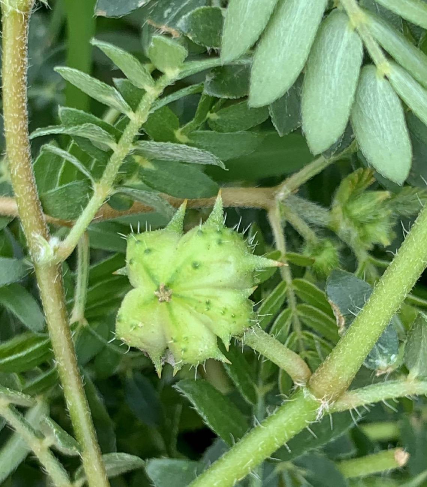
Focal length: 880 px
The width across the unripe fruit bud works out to 1 cm.
